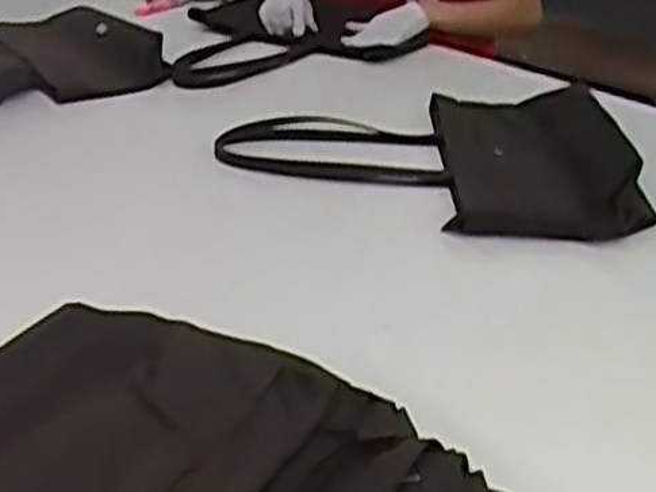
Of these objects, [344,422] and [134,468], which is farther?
[344,422]

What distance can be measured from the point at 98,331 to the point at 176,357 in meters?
0.06

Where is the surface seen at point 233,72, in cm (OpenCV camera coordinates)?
(-15.9, -29.2, 157.0)

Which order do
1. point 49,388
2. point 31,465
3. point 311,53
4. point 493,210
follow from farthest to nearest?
point 311,53, point 493,210, point 49,388, point 31,465

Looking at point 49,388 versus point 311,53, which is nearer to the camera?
point 49,388

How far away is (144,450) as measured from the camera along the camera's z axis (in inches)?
22.21

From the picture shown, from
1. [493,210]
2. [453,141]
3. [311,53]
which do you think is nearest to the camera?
[493,210]

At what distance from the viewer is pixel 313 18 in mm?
1723

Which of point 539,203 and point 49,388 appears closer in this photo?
point 49,388

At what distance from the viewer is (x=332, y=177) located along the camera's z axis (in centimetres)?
117.9

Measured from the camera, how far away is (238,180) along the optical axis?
1217 millimetres

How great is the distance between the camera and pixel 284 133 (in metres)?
1.23

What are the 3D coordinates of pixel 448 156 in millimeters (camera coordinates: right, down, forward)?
(149, -111, 1162)

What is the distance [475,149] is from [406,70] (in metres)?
0.56

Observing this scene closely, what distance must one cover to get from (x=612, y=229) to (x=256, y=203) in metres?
0.45

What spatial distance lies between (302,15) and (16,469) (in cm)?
130.0

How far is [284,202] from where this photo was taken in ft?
3.84

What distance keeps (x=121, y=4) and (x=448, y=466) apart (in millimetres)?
1659

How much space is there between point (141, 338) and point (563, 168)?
0.57m

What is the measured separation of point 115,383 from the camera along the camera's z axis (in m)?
0.62

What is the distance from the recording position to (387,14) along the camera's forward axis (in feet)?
5.72

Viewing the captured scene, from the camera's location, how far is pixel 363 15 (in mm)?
1735

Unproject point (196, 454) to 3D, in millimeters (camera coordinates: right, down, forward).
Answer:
(-80, 127, 568)
